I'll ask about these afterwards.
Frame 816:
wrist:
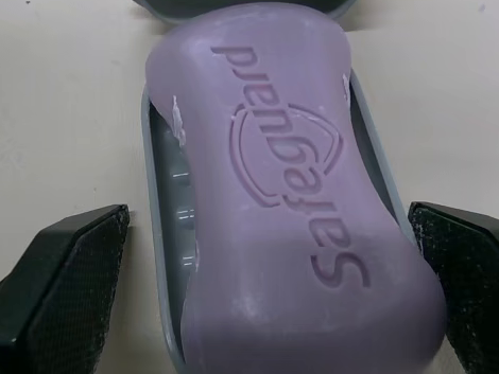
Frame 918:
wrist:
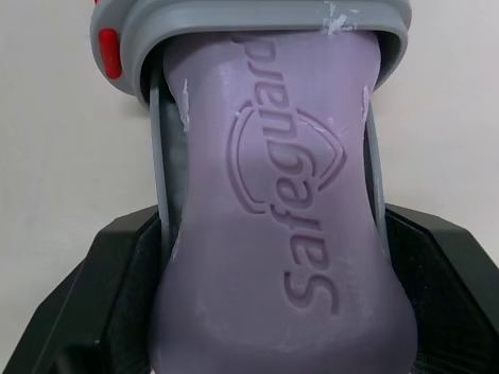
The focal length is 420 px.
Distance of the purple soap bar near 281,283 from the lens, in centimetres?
It's 6.9 cm away.
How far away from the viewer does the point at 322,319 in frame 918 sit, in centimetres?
I'd say 6.8 cm.
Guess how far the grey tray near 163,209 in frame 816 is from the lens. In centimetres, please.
Approximately 9.9 cm.
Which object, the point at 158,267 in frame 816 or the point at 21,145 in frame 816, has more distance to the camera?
The point at 21,145 in frame 816 is deeper.
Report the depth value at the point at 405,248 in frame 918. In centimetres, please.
Roughly 8.3 cm.
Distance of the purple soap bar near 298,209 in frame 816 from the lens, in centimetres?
Somewhere near 7.6 cm.
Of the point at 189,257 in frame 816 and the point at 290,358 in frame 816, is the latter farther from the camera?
No.
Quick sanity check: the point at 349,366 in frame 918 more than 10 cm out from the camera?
No.
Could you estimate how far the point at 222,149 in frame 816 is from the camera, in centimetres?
Around 8.1 cm.
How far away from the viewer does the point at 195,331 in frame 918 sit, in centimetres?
6.8 cm or so.
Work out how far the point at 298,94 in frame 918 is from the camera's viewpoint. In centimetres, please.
It's 7.9 cm away.
